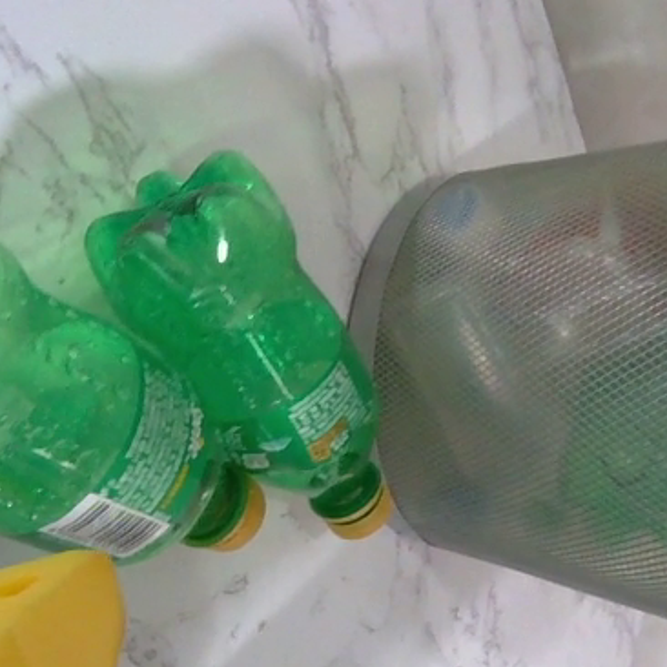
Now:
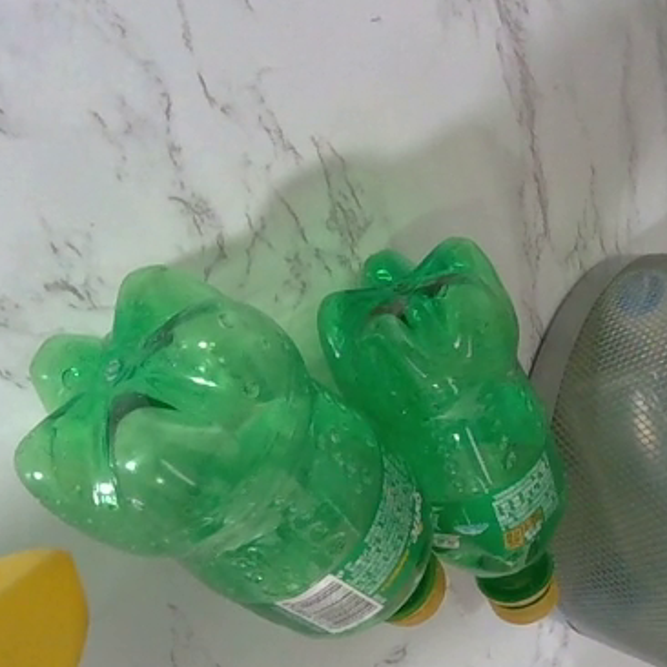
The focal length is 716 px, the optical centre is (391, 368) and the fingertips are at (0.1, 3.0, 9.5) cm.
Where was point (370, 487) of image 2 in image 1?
[127, 402]
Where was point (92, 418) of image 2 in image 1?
out of view
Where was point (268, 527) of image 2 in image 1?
out of view
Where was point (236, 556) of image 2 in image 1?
out of view
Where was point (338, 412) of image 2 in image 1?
[83, 329]
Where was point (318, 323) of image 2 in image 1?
[86, 250]
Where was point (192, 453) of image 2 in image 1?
out of view
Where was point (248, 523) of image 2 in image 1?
out of view
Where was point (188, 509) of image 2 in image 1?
out of view
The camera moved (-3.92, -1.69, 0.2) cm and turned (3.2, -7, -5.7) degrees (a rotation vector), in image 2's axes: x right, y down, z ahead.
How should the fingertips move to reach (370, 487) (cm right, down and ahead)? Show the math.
Match in image 1: (127, 402)
Lens distortion: small
Corrected for the turn = (127, 402) rotated by (-3.2, 7, 5.7) degrees = (218, 419)
Shift in x = 218 − 370 = -152 px
Pixels from centre = 218 − 391 = -173 px
Depth = (focal length × move right − pixels from centre × move ahead) / shift = (716 × (-3.92) − (-173) × 0.2) / (-152) = (-2806.72 − (-34.6)) / (-152) = -2772.12 / (-152) = 18.2 cm
Right of the camera = (x − centre x) × depth / focal length = (370 − 391) × 18.2 / 716 = -0.5 cm
Down from the camera = (y − centre y) × depth / focal length = (487 − 368) × 18.2 / 716 = 3.0 cm
Offset = (right, down, depth) − fingertips = (-0.5, 3.0, 18.2) − (0.1, 3.0, 9.5) = (-0.6, 0.0, 8.7) cm
Between the fingers? no
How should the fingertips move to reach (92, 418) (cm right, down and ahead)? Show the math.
Match in image 1: out of view, so can't triangulate
Estimated depth ≈ 14.2 cm
Right of the camera = (x − centre x) × depth / focal length = (92 − 391) × 14.2 / 716 = -5.9 cm
Down from the camera = (y − centre y) × depth / focal length = (418 − 368) × 14.2 / 716 = 1.0 cm
Offset = (right, down, depth) − fingertips = (-5.9, 1.0, 14.2) − (0.1, 3.0, 9.5) = (-6.0, -2.0, 4.7) cm
Between the fingers? no
